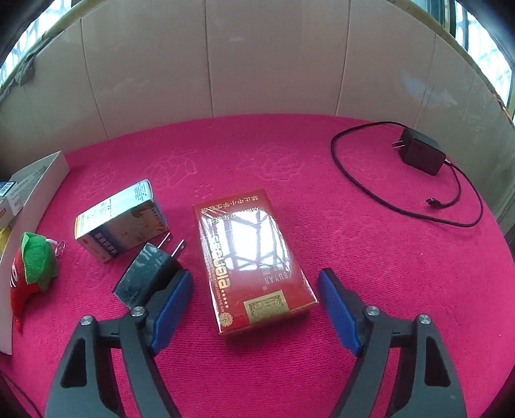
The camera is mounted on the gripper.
How wide is the red packet where the fingers would close on it?
(A) 4.8 cm
(B) 2.6 cm
Answer:
A
Which sits in front relative to the camera, the red packet or the red cloth at (x=406, y=266)?
(A) the red packet
(B) the red cloth
Answer:
A
